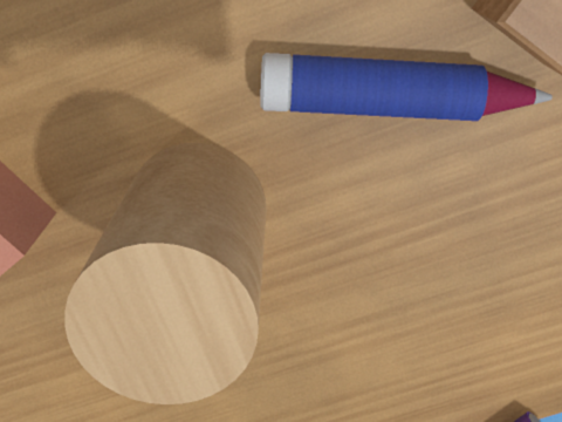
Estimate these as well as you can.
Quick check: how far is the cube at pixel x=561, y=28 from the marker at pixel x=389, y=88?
5.2 cm

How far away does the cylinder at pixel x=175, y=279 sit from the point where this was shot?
16.8 cm

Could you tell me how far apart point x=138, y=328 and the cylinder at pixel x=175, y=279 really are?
1.8 cm

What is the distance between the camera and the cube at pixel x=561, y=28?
18.6 cm

